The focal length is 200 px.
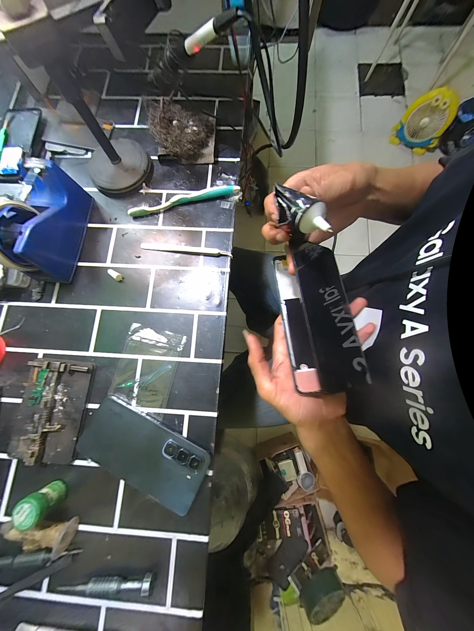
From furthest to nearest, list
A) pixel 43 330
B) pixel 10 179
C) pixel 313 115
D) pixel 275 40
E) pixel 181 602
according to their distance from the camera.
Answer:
pixel 313 115 → pixel 275 40 → pixel 10 179 → pixel 43 330 → pixel 181 602

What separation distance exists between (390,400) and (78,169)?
2.013ft

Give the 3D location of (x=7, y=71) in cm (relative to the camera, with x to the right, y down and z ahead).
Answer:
(-39.6, -42.2, 34.7)

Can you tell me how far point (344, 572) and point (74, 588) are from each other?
105.3cm

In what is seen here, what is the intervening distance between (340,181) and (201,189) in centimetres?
22.9

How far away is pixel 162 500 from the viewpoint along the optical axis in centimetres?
24.6

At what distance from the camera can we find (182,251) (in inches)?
12.63

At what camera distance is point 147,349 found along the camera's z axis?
294mm

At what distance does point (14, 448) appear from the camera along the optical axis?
269 millimetres

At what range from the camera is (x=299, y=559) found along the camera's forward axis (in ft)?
2.376

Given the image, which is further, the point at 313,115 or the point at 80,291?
the point at 313,115

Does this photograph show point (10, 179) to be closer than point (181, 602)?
No

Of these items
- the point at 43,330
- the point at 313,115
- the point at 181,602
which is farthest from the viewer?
the point at 313,115

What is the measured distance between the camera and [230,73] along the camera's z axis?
1.323 ft

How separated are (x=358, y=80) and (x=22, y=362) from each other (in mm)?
2412

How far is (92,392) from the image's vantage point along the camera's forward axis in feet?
0.933

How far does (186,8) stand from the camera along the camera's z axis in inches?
16.36

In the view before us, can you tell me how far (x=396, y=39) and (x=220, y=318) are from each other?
2.685 metres

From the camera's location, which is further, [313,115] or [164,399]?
[313,115]

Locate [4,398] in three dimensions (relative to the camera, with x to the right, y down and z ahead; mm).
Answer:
(-334, 120, 289)

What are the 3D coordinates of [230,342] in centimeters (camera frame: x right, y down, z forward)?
(-3.7, 14.1, 106.9)

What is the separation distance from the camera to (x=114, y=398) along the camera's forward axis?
0.920ft

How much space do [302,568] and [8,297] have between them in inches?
46.14
